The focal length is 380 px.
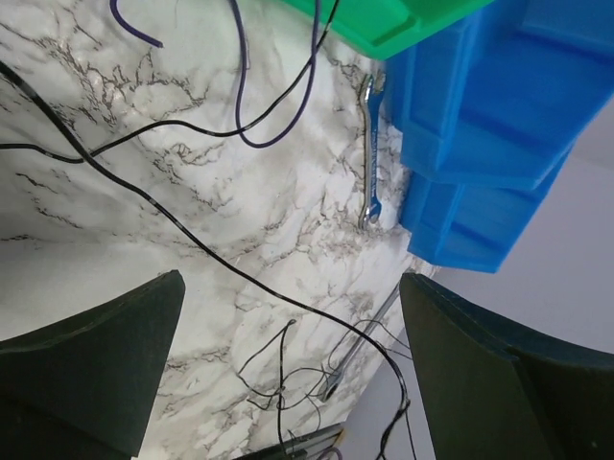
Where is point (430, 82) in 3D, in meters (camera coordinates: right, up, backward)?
(0.073, 0.092, -0.226)

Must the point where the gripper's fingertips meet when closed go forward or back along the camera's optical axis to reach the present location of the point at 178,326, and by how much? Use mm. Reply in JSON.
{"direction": "forward", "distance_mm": 61}

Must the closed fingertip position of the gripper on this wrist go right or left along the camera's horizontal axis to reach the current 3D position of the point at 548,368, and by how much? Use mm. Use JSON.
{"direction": "right", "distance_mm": 44}

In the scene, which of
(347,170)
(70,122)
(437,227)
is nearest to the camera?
(70,122)

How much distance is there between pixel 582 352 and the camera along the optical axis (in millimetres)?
70

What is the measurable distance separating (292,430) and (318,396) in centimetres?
5.5

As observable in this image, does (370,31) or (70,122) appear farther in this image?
(370,31)

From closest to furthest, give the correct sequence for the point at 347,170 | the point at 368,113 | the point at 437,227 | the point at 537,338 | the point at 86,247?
the point at 537,338 → the point at 86,247 → the point at 368,113 → the point at 347,170 → the point at 437,227

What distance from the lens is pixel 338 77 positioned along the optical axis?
0.217 m

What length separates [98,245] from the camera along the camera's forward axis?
0.486ft

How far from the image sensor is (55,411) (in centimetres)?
7.1

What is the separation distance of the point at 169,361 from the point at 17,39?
173mm

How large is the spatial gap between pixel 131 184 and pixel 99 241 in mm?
26

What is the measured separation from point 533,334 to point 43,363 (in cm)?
10.1

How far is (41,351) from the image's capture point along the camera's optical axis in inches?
2.76

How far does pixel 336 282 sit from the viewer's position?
14.33 inches

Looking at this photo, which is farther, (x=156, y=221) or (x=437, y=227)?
(x=437, y=227)

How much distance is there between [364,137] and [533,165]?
0.392 feet

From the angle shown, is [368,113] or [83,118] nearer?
[83,118]

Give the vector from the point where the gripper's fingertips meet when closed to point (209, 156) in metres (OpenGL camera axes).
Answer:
(-0.039, 0.054, -0.022)

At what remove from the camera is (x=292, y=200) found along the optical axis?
240 millimetres

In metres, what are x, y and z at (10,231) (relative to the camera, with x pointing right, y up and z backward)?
(-0.097, 0.001, -0.121)

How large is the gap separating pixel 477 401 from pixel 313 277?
0.783 feet

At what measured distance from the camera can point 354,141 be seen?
266mm

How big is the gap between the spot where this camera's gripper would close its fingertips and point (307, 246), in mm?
136

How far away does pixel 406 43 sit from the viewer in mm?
172

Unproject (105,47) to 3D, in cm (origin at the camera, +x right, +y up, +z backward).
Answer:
(-6.5, 5.9, -11.7)
